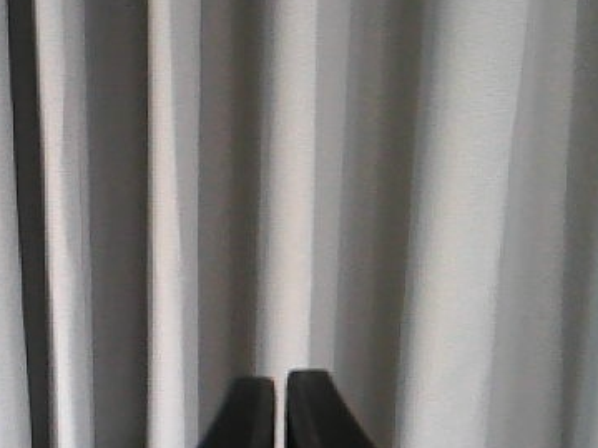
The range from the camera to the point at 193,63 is 52.1 centimeters.
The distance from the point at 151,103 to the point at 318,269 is 15.2 centimeters.
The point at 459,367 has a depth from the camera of 55.0 centimeters.
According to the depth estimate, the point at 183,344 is 54.0 centimeters from the camera.
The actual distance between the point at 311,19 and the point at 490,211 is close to 16.7 centimeters.
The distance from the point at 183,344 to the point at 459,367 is 18.6 centimeters.
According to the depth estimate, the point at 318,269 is 53.1 centimeters from the camera.
